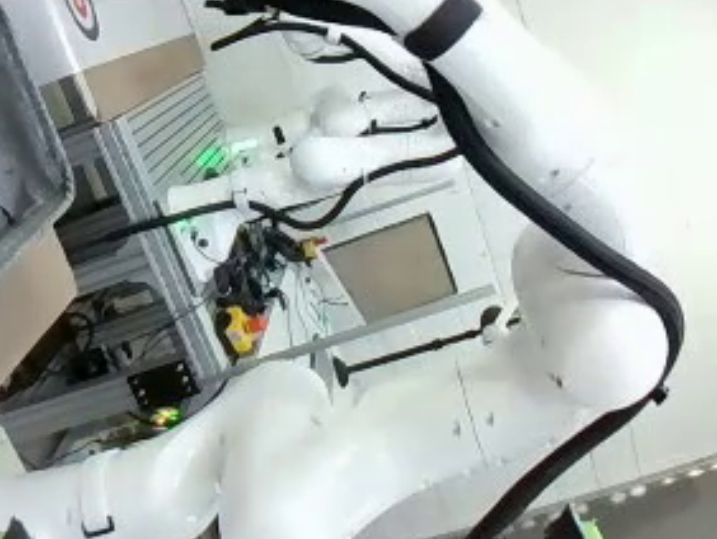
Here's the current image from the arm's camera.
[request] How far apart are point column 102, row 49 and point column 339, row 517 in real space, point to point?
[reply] about 4.6 ft
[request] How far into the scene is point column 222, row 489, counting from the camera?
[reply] about 2.7 ft
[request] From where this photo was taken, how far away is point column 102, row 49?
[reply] about 6.2 ft
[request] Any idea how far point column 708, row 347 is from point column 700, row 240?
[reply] about 1.6 ft
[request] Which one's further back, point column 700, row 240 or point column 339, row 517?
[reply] point column 700, row 240
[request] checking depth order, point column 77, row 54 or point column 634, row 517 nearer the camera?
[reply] point column 77, row 54
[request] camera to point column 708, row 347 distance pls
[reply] about 12.6 ft
